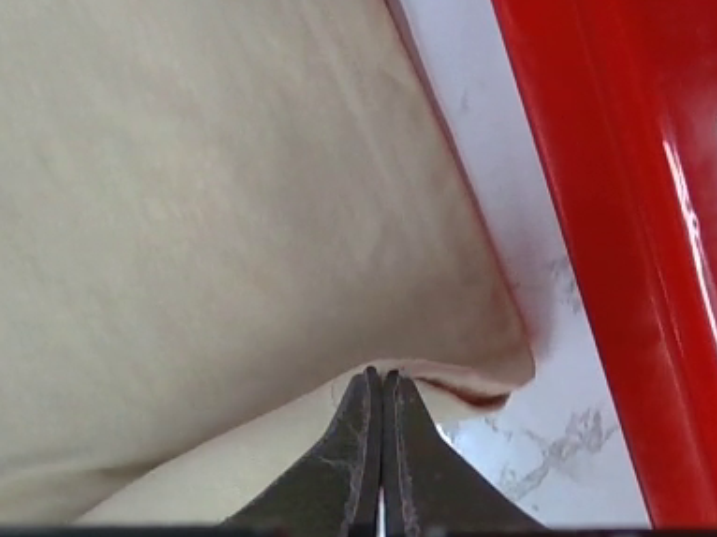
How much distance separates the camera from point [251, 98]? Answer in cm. 22.3
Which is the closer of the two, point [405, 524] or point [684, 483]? point [405, 524]
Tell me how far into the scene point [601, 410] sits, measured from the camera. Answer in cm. 21.3
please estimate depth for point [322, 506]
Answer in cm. 8.4
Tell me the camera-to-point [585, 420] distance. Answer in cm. 21.5
